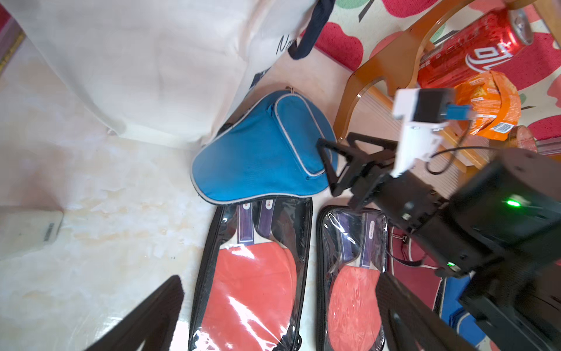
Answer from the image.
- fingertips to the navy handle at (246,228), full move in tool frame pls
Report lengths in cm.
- You'd move 4.9 centimeters left, 13.1 centimeters down and 18.2 centimeters forward.
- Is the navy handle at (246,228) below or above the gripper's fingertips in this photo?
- In the photo, the navy handle at (246,228) is above the gripper's fingertips.
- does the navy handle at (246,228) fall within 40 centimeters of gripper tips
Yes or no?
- yes
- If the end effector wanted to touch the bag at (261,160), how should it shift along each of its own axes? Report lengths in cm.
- In the end effector's own frame, reaching the bag at (261,160) takes a move of 2.4 centimeters left, 3.8 centimeters down and 22.6 centimeters forward.
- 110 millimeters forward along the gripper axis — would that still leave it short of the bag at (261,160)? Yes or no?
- yes
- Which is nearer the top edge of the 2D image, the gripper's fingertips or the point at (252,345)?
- The gripper's fingertips are closer to the top edge than the point at (252,345).
